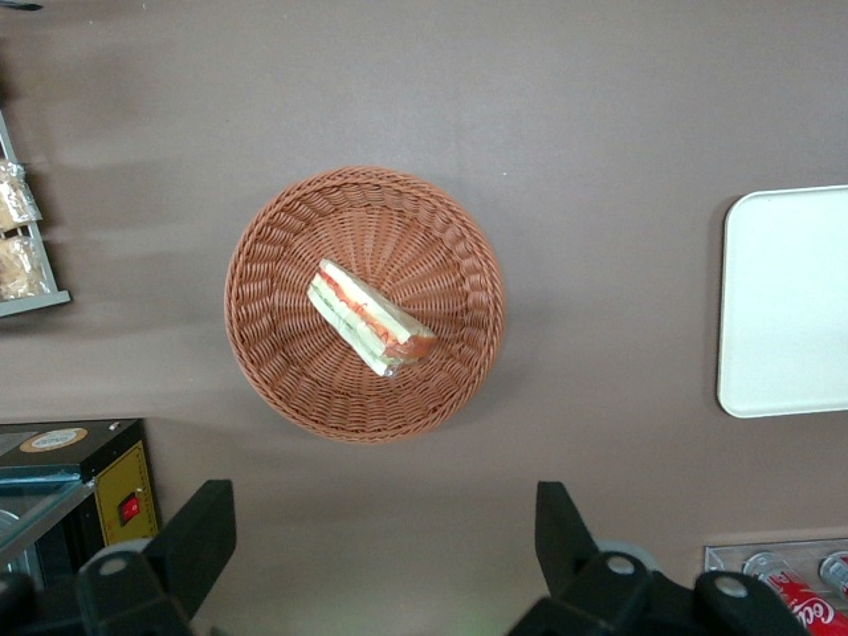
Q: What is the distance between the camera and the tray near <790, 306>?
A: 23.4 inches.
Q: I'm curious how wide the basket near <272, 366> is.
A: 11.5 inches.
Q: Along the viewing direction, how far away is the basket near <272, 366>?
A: 22.5 inches.
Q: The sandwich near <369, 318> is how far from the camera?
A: 19.5 inches.
